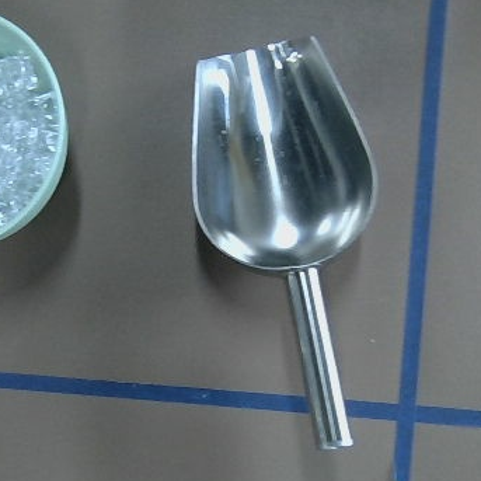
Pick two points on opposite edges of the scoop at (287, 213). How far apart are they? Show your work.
True size ≈ 23.5 cm
Opposite edges: (264, 46), (321, 447)
Apparent size = √((321 - 264)² + (447 - 46)²) = 405 px
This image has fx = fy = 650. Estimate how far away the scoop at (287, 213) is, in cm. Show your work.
Depth = focal length × true size / apparent size = 650 × 23.5 / 405 = 37.7 cm
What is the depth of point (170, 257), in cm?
39.5
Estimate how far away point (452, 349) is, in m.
0.378
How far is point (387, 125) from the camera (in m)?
0.386
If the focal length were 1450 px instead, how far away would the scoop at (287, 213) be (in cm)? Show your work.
Depth = focal length × true size / apparent size = 1450 × 23.5 / 405 = 84.1 cm
